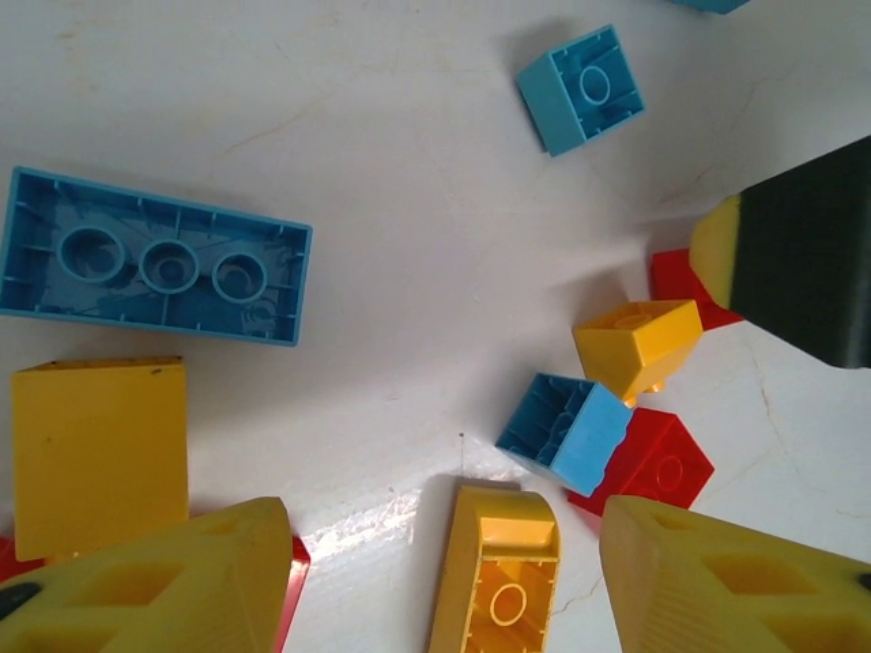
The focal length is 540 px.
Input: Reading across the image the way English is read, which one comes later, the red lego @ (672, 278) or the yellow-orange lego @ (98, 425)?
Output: the red lego
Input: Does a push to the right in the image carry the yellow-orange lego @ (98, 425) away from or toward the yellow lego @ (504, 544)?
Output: toward
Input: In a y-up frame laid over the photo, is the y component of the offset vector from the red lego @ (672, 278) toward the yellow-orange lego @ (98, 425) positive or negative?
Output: negative
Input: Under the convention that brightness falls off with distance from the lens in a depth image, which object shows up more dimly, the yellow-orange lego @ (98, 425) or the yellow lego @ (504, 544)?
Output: the yellow lego
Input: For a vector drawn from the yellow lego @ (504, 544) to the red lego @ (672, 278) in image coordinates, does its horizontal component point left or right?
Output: right
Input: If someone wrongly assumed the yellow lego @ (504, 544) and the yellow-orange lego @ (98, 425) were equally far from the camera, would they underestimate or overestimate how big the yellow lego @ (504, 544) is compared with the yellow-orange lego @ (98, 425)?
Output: underestimate
